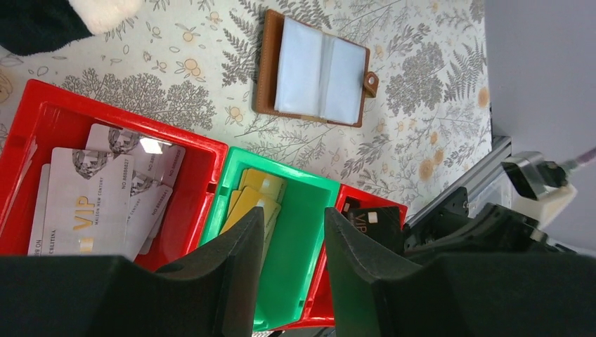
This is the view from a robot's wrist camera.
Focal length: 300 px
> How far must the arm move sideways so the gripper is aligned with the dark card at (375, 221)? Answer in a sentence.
Compared with the fingertips, the dark card at (375, 221) sits off to the side by 3.2 inches to the right.
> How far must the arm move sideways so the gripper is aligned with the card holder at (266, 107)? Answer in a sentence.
Compared with the fingertips, the card holder at (266, 107) sits off to the side by 1.3 inches to the left.
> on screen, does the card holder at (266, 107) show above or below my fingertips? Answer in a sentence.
In the photo, the card holder at (266, 107) is above the fingertips.
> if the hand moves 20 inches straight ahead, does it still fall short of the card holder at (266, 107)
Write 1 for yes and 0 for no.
0
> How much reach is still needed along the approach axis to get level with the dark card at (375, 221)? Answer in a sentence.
Along the gripper's pointing direction, the dark card at (375, 221) lies ahead of the fingertips by 3.3 inches.
